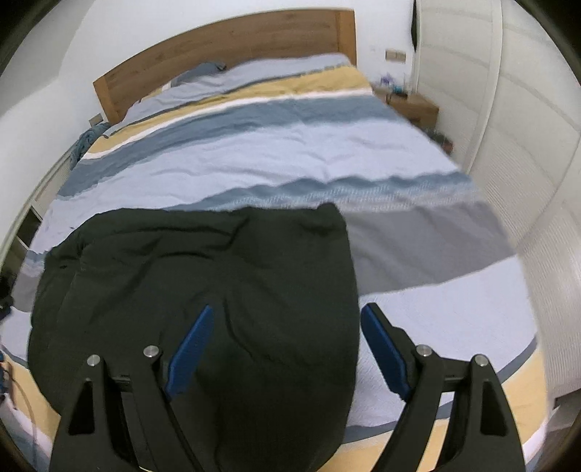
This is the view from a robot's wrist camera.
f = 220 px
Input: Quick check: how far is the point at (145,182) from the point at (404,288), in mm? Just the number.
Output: 694
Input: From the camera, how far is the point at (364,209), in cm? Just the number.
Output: 38.0
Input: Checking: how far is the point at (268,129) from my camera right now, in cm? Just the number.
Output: 62.6
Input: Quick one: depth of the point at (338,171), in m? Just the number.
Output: 0.453
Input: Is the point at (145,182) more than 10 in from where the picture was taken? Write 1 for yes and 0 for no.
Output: 1
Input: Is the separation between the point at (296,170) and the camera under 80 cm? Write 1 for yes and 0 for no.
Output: 1
